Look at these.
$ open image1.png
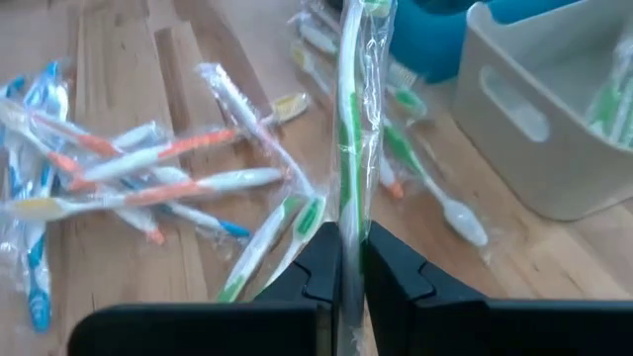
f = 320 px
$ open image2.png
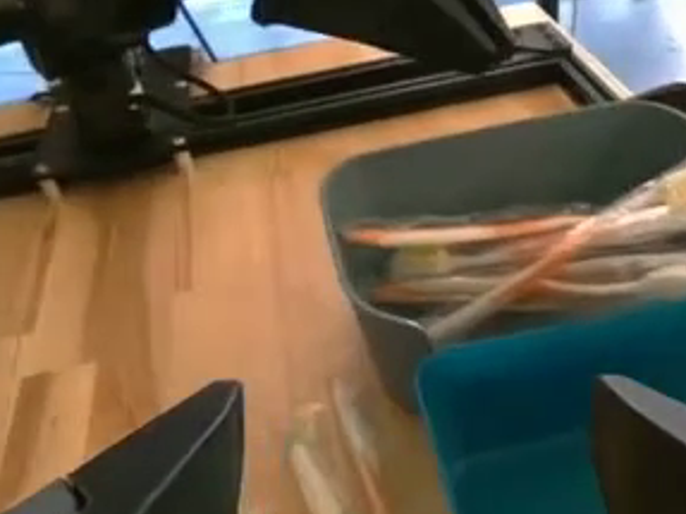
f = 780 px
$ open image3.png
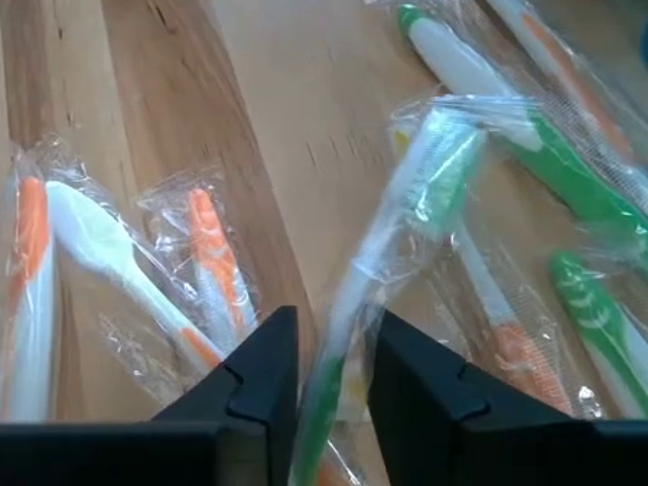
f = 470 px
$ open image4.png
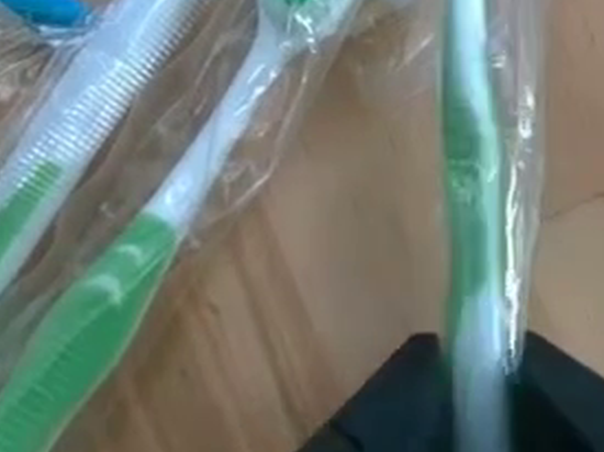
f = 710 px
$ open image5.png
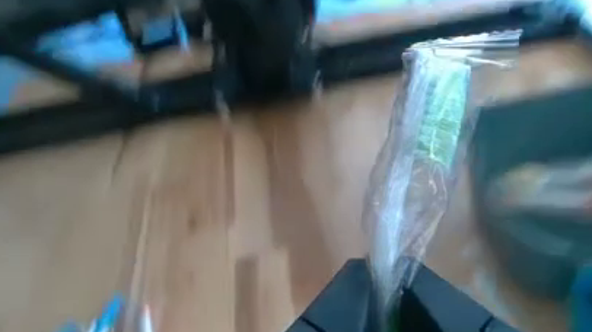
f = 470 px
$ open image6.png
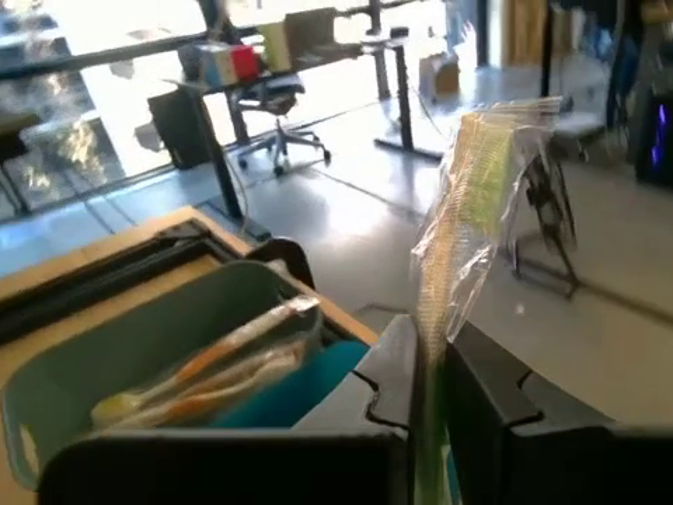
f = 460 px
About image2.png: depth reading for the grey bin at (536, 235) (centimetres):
40.2
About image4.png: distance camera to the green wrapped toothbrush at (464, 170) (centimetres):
10.5
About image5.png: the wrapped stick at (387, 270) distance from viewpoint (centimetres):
9.2
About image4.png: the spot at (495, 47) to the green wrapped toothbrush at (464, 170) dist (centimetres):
2.5
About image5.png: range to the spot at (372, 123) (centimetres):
48.8
